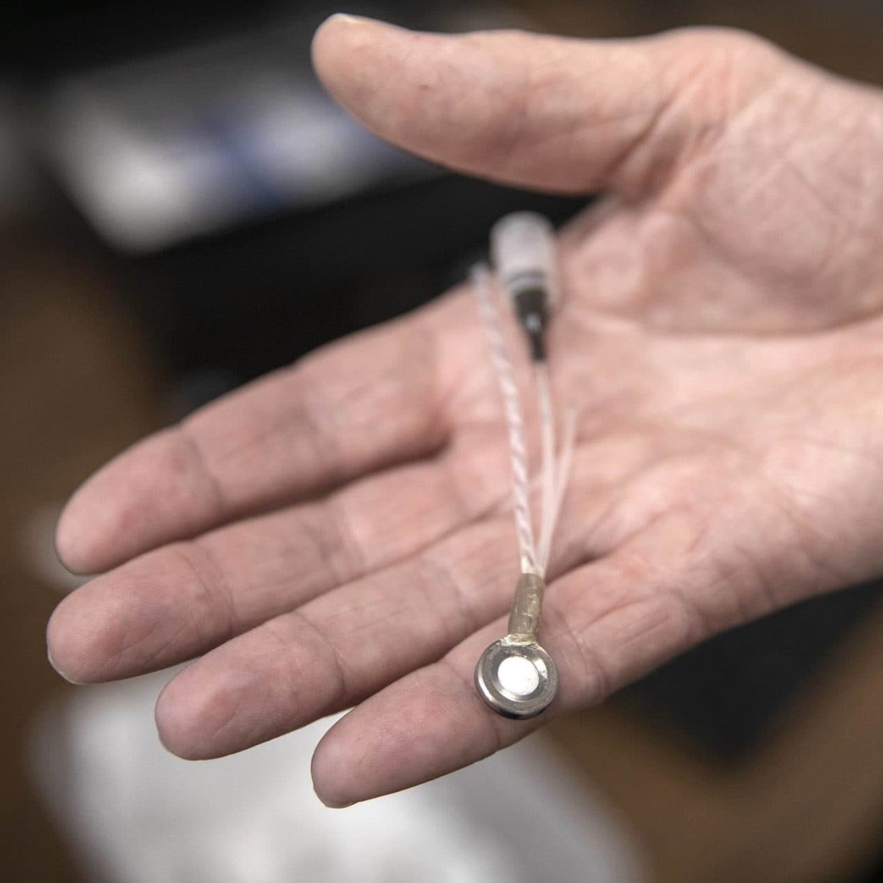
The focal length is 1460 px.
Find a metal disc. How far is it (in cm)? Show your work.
Location: (517, 678)
Opposite edges: (479, 657), (552, 699)
Apparent size = sqrt((552 - 479)^2 + (699 - 657)^2) = 84 px
Actual size: about 1.3 cm
Distance = focal length * actual size / apparent size = 1460 * 1.3 / 84 = 22.6 cm
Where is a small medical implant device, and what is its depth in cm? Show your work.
Location: (531, 303)
Opposite edges: (523, 212), (523, 717)
Apparent size = 717 - 212 = 505 px
Actual size: about 9.2 cm
Distance = focal length * actual size / apparent size = 1460 * 9.2 / 505 = 26.6 cm
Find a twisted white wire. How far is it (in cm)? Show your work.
Location: (510, 417)
Opposite edges: (481, 263), (537, 573)
Apparent size = sqrt((537 - 481)^2 + (573 - 263)^2) = 315 px
Actual size: about 5.8 cm
Distance = focal length * actual size / apparent size = 1460 * 5.8 / 315 = 26.9 cm
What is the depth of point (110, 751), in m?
0.334
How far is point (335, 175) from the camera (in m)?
0.402
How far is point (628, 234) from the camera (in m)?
0.293
